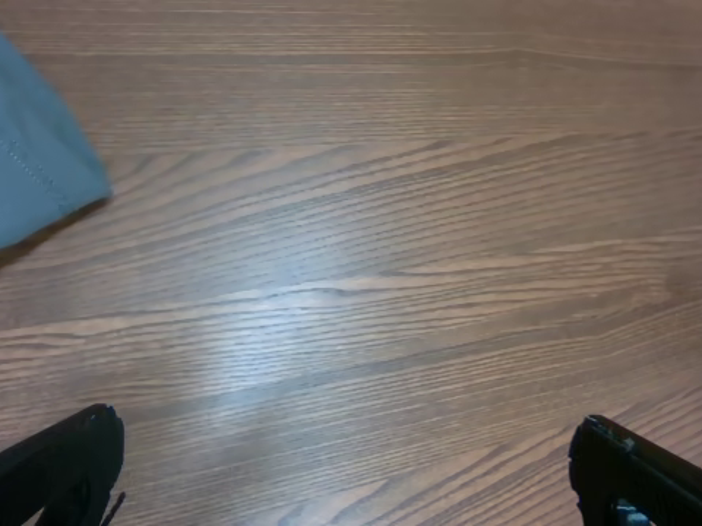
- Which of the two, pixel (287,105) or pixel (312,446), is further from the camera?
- pixel (287,105)
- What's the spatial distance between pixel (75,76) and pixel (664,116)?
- 62.3cm
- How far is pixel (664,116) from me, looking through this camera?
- 56.3cm
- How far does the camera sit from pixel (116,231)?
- 35.5cm
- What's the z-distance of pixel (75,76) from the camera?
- 37.2cm
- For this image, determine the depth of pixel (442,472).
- 38.6cm
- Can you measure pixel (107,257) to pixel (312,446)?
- 20.8cm
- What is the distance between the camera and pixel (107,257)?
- 34.9cm
